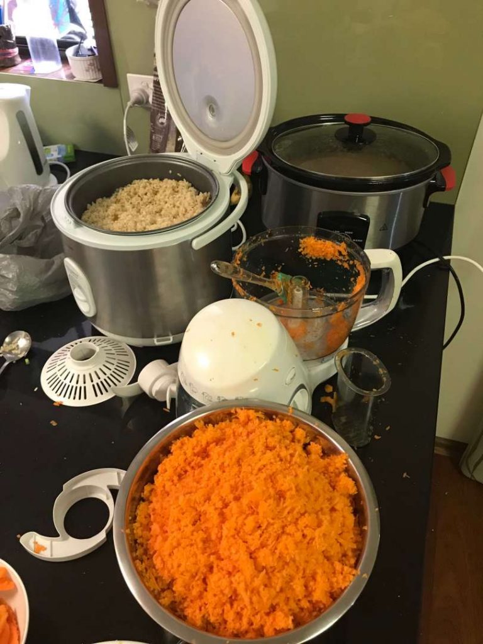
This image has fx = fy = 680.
The camera sees the white plastic strainer disc at a depth of 986 mm.
The camera is separated from the black power cord by 1154 mm.
From where the picture was taken, the food processor bowl at 322,275 is about 1046 mm away.
